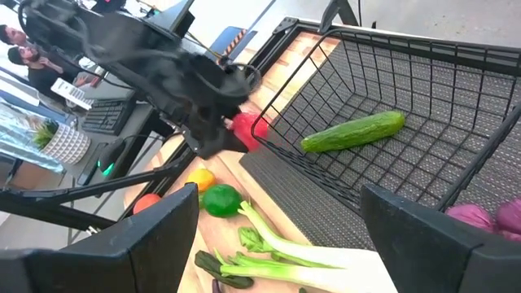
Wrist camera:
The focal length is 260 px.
For my lab report, what is the width of the green cucumber at x=361, y=131?
Answer: About 4 cm.
Estimate the actual length of the green cucumber at x=361, y=131.
Answer: About 16 cm.
